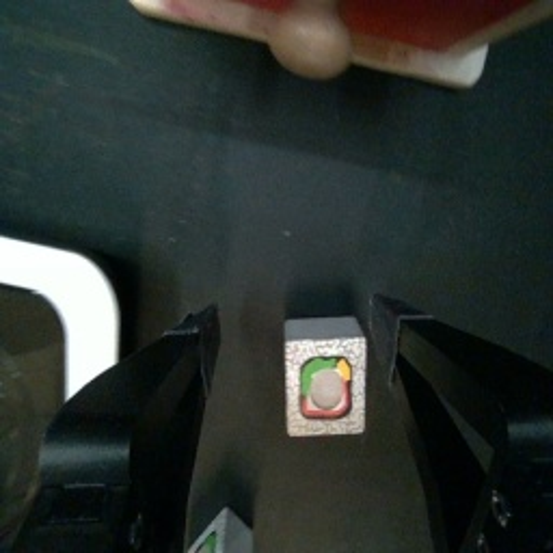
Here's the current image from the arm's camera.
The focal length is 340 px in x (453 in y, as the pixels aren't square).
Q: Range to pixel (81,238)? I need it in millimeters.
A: Roughly 154 millimeters.
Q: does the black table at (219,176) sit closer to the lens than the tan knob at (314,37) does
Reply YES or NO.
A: NO.
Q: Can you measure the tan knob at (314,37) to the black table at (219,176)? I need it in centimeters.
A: Roughly 7.4 centimeters.
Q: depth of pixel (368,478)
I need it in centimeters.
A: Roughly 17.6 centimeters.
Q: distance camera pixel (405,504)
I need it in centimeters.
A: Roughly 17.9 centimeters.
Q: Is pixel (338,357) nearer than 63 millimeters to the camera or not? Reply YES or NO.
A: NO.
